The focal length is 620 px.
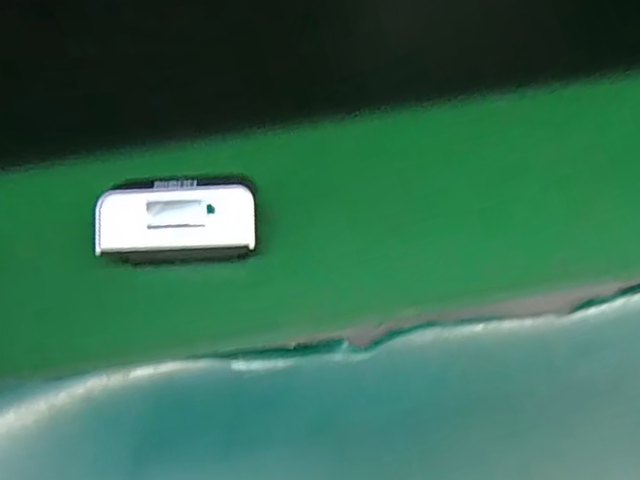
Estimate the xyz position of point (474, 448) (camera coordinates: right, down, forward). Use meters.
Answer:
(0.063, 0.085, 0.251)

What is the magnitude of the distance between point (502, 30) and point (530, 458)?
566mm

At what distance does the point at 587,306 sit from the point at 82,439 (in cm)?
21.8

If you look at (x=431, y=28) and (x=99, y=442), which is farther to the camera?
(x=431, y=28)

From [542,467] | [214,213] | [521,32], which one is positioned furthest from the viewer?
[521,32]

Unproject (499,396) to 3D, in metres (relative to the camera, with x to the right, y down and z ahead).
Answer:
(0.074, 0.065, 0.257)

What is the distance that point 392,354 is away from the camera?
0.855ft

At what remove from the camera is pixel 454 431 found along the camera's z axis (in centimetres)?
25.3

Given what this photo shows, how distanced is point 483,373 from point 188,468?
0.412ft

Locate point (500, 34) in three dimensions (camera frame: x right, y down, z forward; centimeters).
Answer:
(20.4, -23.2, 69.8)

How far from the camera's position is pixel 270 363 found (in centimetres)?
26.2

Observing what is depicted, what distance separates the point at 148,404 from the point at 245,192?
103 millimetres

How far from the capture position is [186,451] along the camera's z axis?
9.55 inches

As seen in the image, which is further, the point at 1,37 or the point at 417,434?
the point at 1,37

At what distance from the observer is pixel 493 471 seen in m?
0.248

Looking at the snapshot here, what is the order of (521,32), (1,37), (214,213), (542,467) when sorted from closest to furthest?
1. (542,467)
2. (214,213)
3. (521,32)
4. (1,37)

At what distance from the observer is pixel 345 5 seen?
29.85 inches

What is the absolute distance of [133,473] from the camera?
0.242m

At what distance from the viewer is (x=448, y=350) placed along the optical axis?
0.858 feet

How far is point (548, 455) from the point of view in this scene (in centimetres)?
24.9

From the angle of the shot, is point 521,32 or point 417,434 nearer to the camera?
point 417,434

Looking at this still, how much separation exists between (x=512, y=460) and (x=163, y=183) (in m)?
0.197
